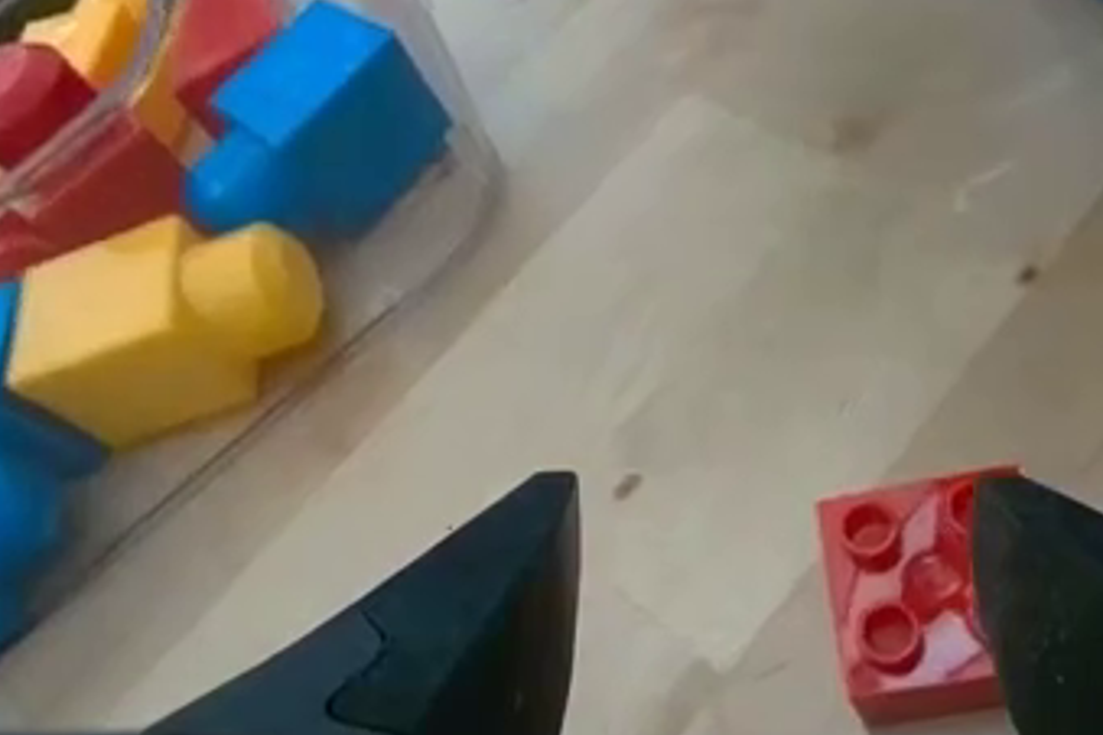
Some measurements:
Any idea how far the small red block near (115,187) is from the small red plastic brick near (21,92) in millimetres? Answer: Estimated: 28 millimetres.
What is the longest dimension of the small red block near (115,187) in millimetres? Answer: 32 millimetres, roughly.
